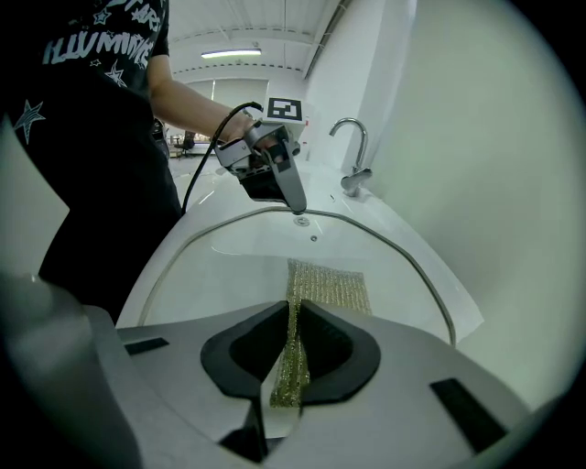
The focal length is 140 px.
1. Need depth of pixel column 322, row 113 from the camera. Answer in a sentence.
Its depth is about 40.3in.
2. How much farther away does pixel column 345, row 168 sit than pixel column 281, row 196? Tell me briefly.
by 18.2in
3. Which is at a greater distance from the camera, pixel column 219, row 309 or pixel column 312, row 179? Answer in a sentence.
Pixel column 312, row 179 is further away.
